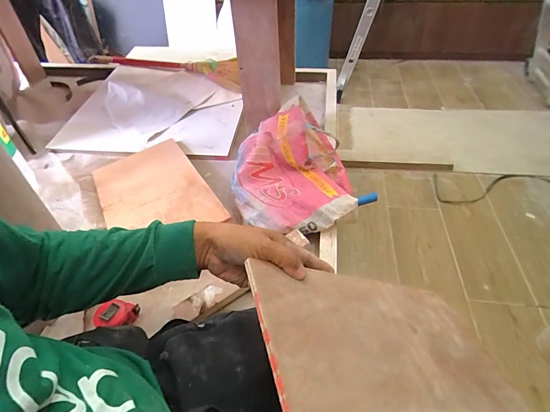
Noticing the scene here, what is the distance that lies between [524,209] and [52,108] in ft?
6.464

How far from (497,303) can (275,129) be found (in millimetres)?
888

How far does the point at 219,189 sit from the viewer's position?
0.931 m

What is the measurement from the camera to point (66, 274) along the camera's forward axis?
0.398 meters

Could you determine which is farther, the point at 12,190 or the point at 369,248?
the point at 369,248

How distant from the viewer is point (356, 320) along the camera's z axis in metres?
0.429

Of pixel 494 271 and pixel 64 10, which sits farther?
pixel 64 10

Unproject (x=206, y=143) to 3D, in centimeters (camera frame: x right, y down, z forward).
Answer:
(-21.2, -19.4, 103.9)

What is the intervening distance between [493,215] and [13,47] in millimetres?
2053

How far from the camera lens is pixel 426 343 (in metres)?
0.482

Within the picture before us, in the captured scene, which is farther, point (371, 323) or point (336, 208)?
point (336, 208)

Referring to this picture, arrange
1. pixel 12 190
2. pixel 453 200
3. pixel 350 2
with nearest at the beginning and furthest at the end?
pixel 12 190
pixel 453 200
pixel 350 2

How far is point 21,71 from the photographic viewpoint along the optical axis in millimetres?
1420

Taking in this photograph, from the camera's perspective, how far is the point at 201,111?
1168 millimetres

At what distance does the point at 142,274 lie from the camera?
16.55 inches

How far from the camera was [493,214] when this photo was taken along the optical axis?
133.7cm

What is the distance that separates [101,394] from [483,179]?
65.63 inches

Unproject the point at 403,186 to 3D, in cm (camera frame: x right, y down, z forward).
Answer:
(56.4, -8.7, 148.3)

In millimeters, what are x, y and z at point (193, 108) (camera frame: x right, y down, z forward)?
(-281, -337, 1164)

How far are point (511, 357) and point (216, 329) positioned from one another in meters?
0.918

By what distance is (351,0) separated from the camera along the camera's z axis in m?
2.480

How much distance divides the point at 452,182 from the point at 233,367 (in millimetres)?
1404

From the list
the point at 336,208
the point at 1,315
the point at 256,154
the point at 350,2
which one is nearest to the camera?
the point at 1,315
